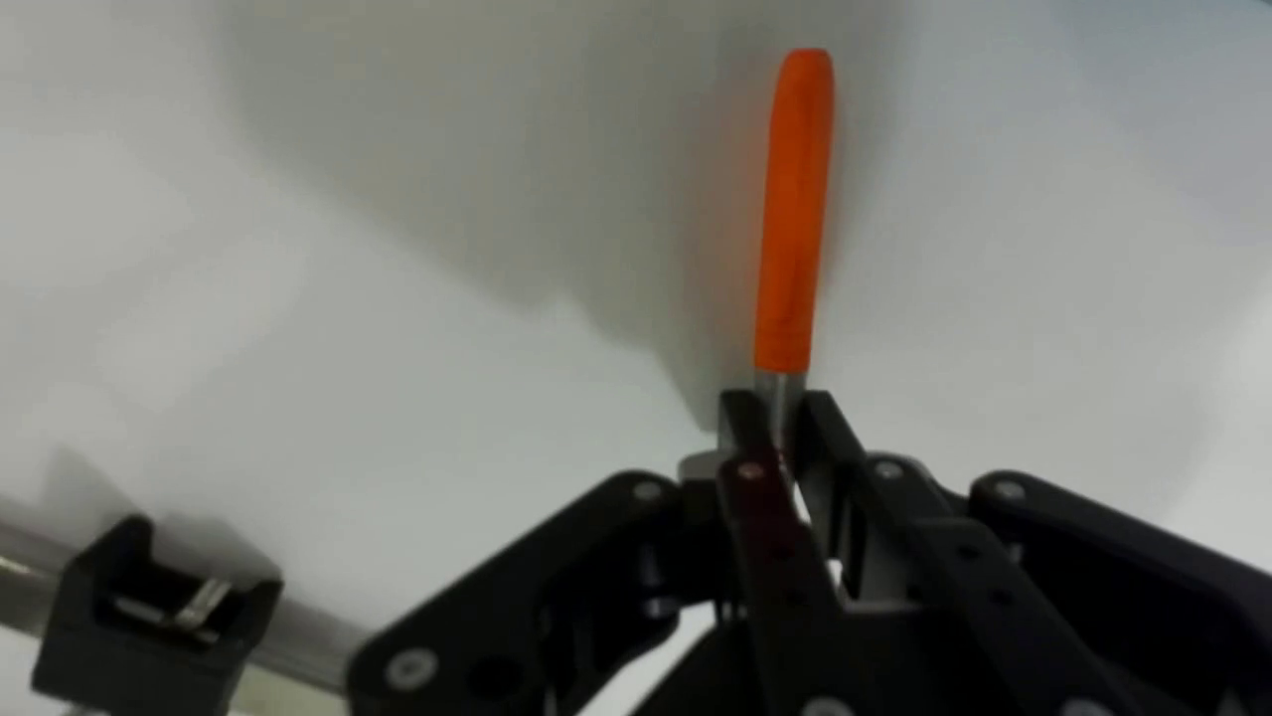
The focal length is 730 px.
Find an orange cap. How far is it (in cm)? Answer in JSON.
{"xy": [801, 125], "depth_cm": 14.3}
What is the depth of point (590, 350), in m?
0.172
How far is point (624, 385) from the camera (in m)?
0.176
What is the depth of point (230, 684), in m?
0.174
